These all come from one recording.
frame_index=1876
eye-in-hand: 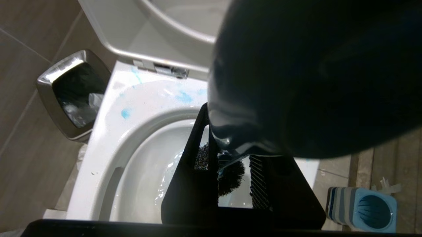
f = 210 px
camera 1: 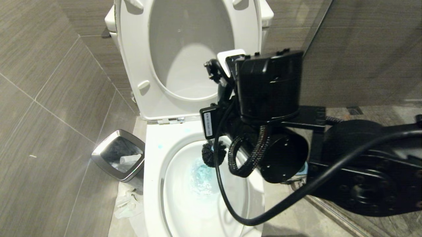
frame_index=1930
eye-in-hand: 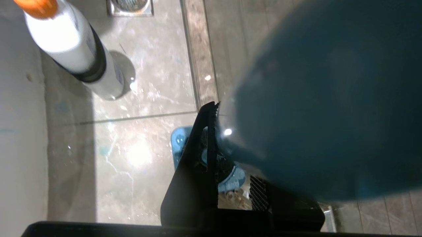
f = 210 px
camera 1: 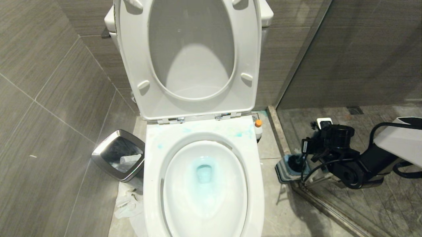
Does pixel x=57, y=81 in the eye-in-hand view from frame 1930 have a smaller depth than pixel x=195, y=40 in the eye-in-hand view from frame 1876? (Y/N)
N

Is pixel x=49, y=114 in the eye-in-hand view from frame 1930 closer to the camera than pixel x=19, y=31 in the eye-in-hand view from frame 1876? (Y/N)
Y

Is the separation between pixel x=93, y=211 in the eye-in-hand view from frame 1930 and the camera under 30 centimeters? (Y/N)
N

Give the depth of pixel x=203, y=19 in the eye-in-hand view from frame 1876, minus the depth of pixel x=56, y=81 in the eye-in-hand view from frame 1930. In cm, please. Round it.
-16 centimeters

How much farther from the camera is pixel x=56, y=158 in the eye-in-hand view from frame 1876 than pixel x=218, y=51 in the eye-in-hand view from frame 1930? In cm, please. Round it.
25 centimeters

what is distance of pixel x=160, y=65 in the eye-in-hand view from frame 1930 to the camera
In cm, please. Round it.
roughly 47 centimeters

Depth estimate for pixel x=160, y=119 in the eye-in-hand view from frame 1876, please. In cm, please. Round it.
roughly 40 centimeters

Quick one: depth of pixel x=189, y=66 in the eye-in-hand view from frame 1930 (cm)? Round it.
roughly 48 centimeters

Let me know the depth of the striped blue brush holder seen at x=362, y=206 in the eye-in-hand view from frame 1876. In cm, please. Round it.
roughly 54 centimeters

